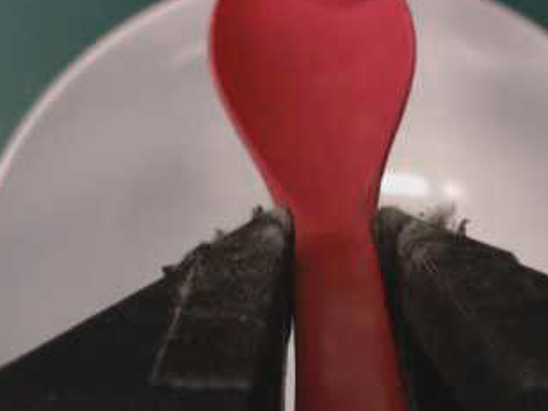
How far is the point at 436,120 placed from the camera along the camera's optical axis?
0.286m

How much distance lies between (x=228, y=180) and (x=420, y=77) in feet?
0.187

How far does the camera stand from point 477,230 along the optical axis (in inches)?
11.34

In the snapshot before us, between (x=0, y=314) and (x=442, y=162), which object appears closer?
(x=0, y=314)

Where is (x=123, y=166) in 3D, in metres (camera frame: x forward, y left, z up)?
(0.286, 0.037, 0.010)

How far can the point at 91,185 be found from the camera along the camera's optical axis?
28.1cm

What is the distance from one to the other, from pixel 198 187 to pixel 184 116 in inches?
0.79

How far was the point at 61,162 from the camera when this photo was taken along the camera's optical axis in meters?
0.273

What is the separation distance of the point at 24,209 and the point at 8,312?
2.4 cm

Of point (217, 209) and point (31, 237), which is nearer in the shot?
point (31, 237)

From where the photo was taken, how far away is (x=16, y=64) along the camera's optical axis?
1.123 ft

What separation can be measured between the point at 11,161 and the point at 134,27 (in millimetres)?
42

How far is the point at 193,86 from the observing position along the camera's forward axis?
284mm

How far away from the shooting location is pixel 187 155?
295 mm

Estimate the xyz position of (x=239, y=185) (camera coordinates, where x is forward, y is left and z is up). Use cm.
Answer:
(30.1, 0.9, 0.5)

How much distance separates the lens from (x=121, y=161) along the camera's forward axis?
11.23 inches

